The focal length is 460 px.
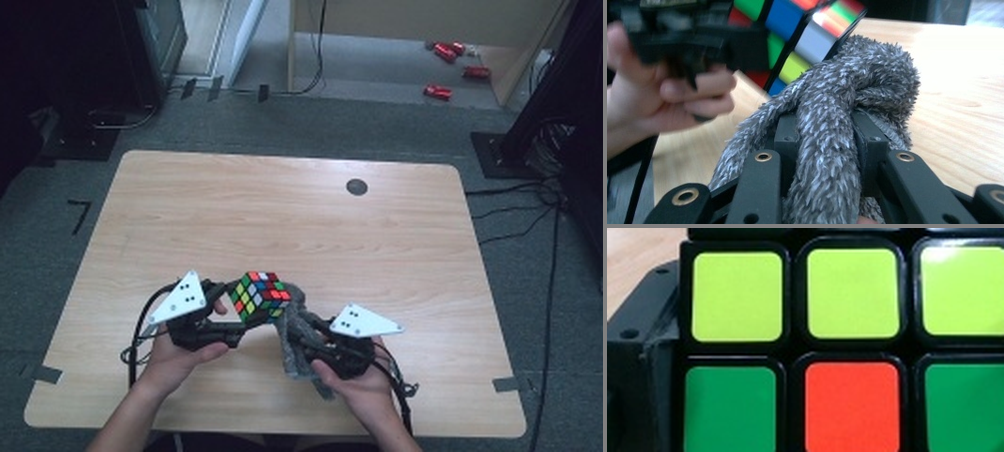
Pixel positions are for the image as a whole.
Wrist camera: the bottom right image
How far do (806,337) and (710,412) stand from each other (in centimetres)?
2.2

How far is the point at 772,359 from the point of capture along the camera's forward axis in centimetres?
8.3

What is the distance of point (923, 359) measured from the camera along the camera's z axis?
84 mm

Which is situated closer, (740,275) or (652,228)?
(740,275)

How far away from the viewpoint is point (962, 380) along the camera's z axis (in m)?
0.084

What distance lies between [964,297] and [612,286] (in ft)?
1.013

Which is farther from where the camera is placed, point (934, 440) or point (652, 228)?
point (652, 228)

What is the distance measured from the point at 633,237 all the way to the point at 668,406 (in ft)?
1.187

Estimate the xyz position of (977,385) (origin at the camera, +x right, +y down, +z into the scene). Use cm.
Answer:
(3.0, 0.8, 8.4)

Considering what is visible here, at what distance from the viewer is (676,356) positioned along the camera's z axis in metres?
0.083

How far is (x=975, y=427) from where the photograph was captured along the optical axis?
0.084 metres

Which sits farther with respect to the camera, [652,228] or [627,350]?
[652,228]

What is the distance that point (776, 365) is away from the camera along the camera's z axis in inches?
3.27

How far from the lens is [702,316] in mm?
84

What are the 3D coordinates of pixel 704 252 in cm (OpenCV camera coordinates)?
(-1.9, -1.6, 8.3)

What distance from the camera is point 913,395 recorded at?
0.084m

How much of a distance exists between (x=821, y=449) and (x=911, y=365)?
0.072 feet

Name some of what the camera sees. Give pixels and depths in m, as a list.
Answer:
- cube (853, 303): 0.084 m
